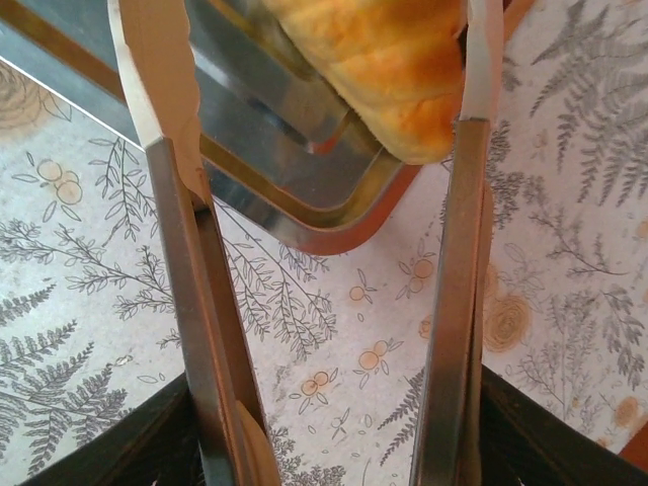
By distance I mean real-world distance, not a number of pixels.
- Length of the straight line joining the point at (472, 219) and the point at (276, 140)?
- That's roughly 4.7 inches.
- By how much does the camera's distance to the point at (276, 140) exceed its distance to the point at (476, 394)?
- Around 4.0 inches, I think.
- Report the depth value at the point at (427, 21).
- Around 5.6 inches.
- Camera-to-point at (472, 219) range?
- The point at (472, 219) sits about 3.2 inches away.
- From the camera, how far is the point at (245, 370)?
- I'd say 3.4 inches.
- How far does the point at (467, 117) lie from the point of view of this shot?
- It's roughly 3.5 inches from the lens.
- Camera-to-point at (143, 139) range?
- The point at (143, 139) sits about 3.7 inches away.
